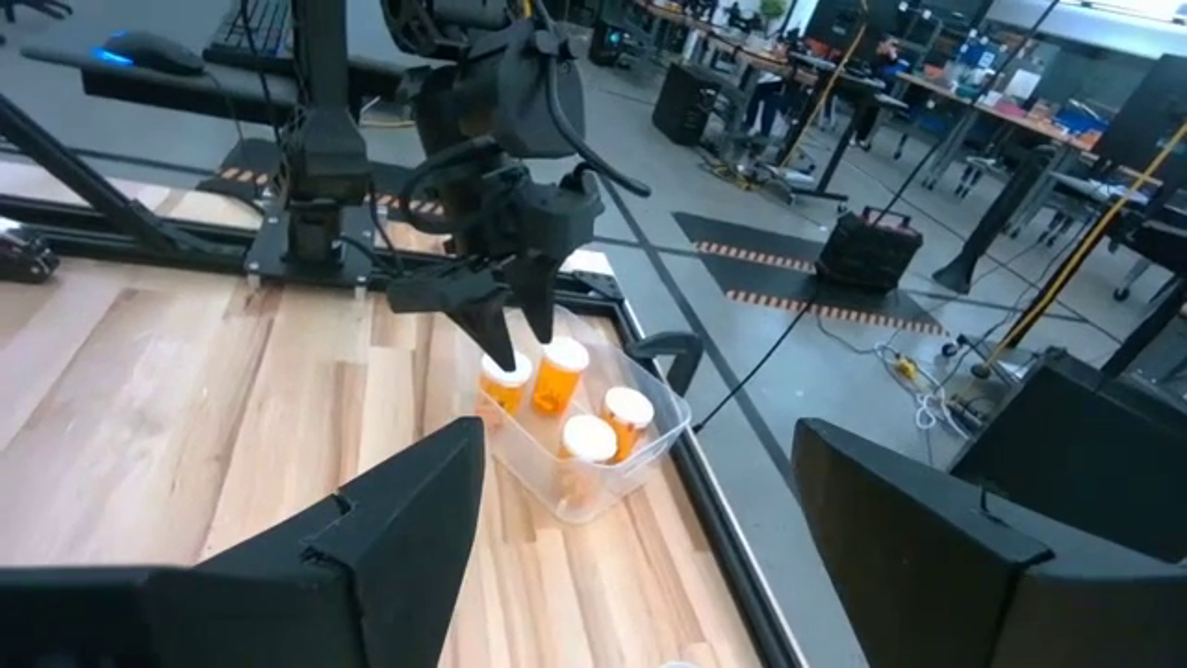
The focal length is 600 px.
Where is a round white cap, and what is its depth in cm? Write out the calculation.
Location: (587, 436)
Edge pixels: (562, 438), (614, 438)
Size in pixels = 614 - 562 = 52 px
Real size: about 4.4 cm
Distance = focal length * real size / size in pixels = 600 * 4.4 / 52 = 50.8 cm
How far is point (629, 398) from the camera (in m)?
0.55
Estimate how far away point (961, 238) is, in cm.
465.6
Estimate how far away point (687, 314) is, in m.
2.67
